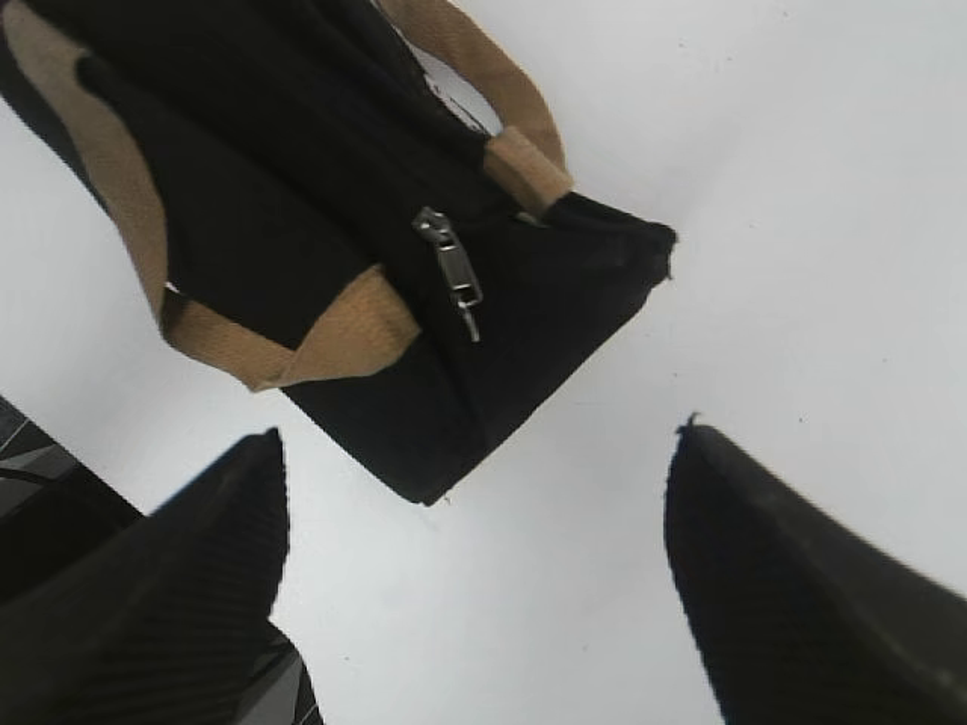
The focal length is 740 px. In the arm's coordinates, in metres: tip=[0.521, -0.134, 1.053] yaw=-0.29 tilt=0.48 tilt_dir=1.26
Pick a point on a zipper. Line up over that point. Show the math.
Zipper: at (431, 225)
Going straight down, the gripper lands at: (466, 412)
Offset right in the image ~ -0.011 m
Offset up in the image ~ 0.065 m
Image right, in the arm's axes = (cos(yaw), sin(yaw)) = (cos(-0.29), sin(-0.29)) = (0.958, -0.286)
Image up, in the arm's axes = (-sin(yaw), cos(yaw)) = (0.286, 0.958)
Move = offset right * image right + offset up * image up = -0.011 * (0.958, -0.286) + 0.065 * (0.286, 0.958) = (0.008, 0.065) m
Target = tip + move = (0.521, -0.134) + (0.008, 0.065) = (0.529, -0.069) m
Distance to move = sqrt(0.008**2 + 0.065**2) = 0.065 m
Lined up to begin with (within 0.02 m)? 0.065 >= 0.02, so no
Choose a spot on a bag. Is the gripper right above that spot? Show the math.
Bag: at (216, 135)
Going straight down, the gripper lands at: (466, 412)
Offset right in the image ~ -0.082 m
Offset up in the image ~ 0.100 m
Image right, in the arm's axes = (cos(yaw), sin(yaw)) = (cos(-0.29), sin(-0.29)) = (0.958, -0.286)
Image up, in the arm's axes = (-sin(yaw), cos(yaw)) = (0.286, 0.958)
Move = offset right * image right + offset up * image up = -0.082 * (0.958, -0.286) + 0.100 * (0.286, 0.958) = (-0.050, 0.119) m
Target = tip + move = (0.521, -0.134) + (-0.050, 0.119) = (0.471, -0.015) m
Distance to move = sqrt((-0.050)**2 + 0.119**2) = 0.129 m
Lined up (within 0.02 m)? 0.129 >= 0.02, so no
